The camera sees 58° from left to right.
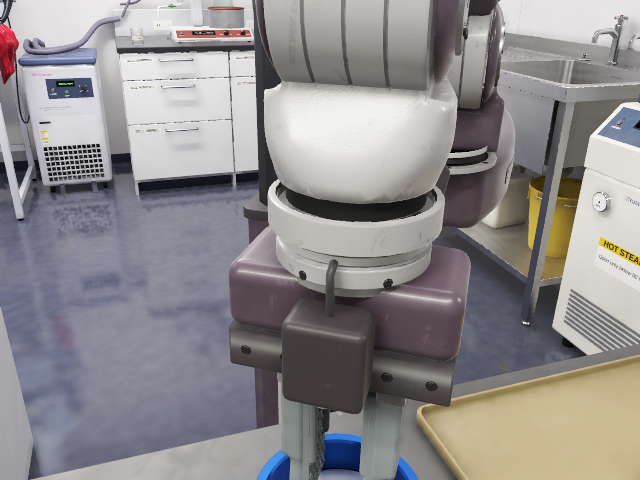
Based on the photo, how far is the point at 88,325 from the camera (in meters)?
2.175

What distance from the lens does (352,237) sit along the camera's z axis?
0.657 feet

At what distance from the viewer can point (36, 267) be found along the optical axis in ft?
8.536

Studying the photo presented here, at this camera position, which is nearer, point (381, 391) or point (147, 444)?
point (381, 391)

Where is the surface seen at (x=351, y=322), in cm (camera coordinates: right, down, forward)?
(1.1, 3.0, 21.1)

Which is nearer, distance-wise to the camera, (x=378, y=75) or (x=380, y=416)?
(x=378, y=75)

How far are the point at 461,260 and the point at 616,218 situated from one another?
173.5cm

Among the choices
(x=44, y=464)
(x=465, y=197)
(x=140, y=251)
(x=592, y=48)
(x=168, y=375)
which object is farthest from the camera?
(x=140, y=251)

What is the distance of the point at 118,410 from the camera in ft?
5.744

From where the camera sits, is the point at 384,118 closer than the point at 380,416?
Yes

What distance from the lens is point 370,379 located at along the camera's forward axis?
8.95 inches

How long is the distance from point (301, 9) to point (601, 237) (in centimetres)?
187.1

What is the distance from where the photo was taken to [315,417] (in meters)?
0.267

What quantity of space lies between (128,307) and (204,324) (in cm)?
34.4

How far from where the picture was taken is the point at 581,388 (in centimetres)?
61.6

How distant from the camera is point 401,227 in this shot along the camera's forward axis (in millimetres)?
202

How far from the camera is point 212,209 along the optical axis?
3.282m

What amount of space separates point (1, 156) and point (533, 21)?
3316 mm

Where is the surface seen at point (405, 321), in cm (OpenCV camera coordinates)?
(3.2, 3.1, 21.8)

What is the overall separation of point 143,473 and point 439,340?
1.279 feet

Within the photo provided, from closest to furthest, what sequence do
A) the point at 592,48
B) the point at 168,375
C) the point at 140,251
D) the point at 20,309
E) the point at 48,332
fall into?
the point at 168,375 → the point at 48,332 → the point at 20,309 → the point at 592,48 → the point at 140,251

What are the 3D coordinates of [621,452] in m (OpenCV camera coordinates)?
(0.278, 0.196, 0.532)

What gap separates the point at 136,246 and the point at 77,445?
133.5 centimetres
